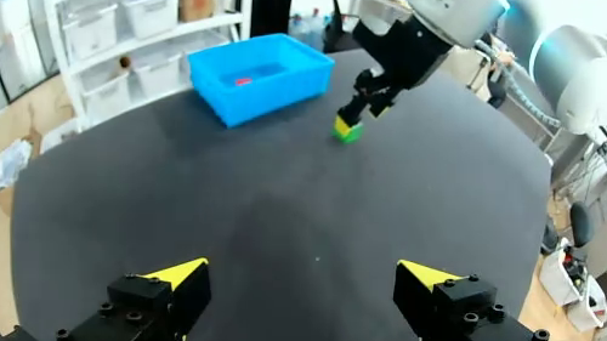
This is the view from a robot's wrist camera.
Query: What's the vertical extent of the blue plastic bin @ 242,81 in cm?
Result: Roughly 7.0 cm.
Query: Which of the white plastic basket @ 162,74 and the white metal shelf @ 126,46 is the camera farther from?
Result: The white plastic basket.
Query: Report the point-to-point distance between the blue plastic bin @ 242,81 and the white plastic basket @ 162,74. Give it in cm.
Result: Roughly 115.9 cm.
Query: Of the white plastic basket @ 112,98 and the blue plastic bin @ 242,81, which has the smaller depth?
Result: The blue plastic bin.
